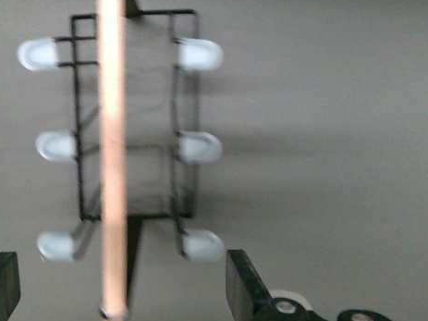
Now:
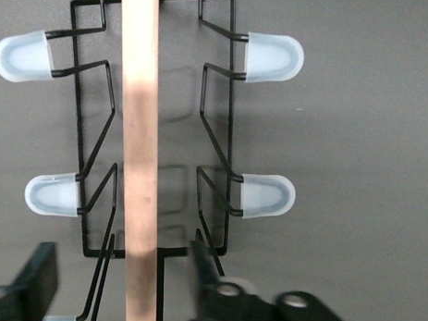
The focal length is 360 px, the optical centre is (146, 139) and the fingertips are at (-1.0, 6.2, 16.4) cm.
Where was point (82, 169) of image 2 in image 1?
[79, 149]
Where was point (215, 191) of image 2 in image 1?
[185, 167]
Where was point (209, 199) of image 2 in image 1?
[181, 174]
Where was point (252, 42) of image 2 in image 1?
[187, 46]
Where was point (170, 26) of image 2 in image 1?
[147, 35]
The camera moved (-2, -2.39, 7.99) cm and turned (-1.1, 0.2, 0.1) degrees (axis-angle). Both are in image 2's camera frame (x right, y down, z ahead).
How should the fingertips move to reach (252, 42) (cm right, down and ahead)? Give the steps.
Same point in image 1: (187, 46)
Lens distortion: small
Corrected for the turn = (187, 46) rotated by (1.1, -0.2, -0.1) degrees = (186, 39)
Shift in x = 186 − 252 = -66 px
Pixels from centre = 186 − 146 = 40 px
Depth = (focal length × move right − pixels from centre × move ahead) / shift = (360 × (-2) − 40 × 7.99) / (-66) = (-720 − 319.6) / (-66) = -1039.6 / (-66) = 15.8 cm
Right of the camera = (x − centre x) × depth / focal length = (252 − 146) × 15.8 / 360 = 4.7 cm
Down from the camera = (y − centre y) × depth / focal length = (42 − 139) × 15.8 / 360 = -4.3 cm
Offset = (right, down, depth) − fingertips = (4.7, -4.3, 15.8) − (-1.0, 6.2, 16.4) = (5.7, -10.5, -0.6) cm
Would the fingertips close on that exact spot? no
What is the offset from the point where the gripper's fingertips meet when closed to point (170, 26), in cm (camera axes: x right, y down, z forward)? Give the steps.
Same point in image 1: (147, 35)
Lens distortion: small
Corrected for the turn = (147, 35) rotated by (1.1, -0.2, -0.1) degrees = (146, 27)
Shift in x = 146 − 170 = -24 px
Pixels from centre = 146 − 146 = 0 px
Depth = (focal length × move right − pixels from centre × move ahead) / shift = (360 × (-2) − 0 × 7.99) / (-24) = (-720 − 0) / (-24) = -720 / (-24) = 30.0 cm
Right of the camera = (x − centre x) × depth / focal length = (170 − 146) × 30.0 / 360 = 2.0 cm
Down from the camera = (y − centre y) × depth / focal length = (26 − 139) × 30.0 / 360 = -9.4 cm
Offset = (right, down, depth) − fingertips = (2.0, -9.4, 30.0) − (-1.0, 6.2, 16.4) = (3.0, -15.6, 13.6) cm
Would the fingertips close on that exact spot? no
